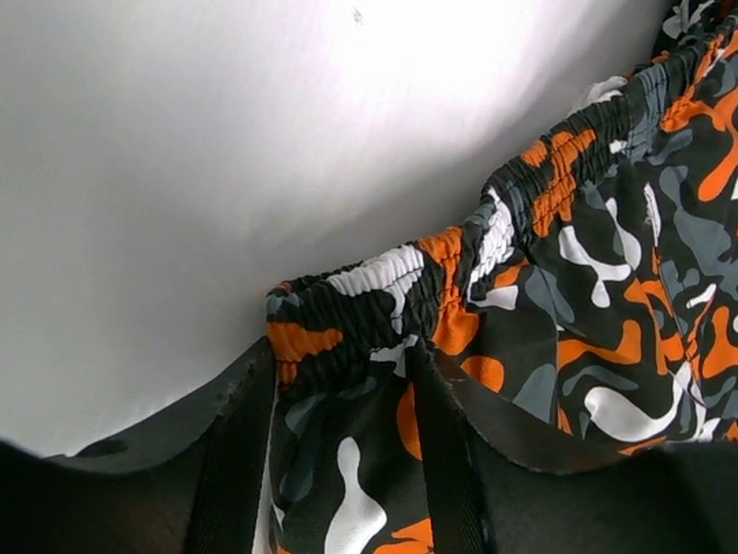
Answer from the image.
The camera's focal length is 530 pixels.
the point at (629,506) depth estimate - 4.2 cm.
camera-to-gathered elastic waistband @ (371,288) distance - 13.5 cm.
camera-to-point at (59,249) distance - 11.2 cm.
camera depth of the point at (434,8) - 15.8 cm.
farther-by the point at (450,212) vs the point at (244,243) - 4.3 cm.
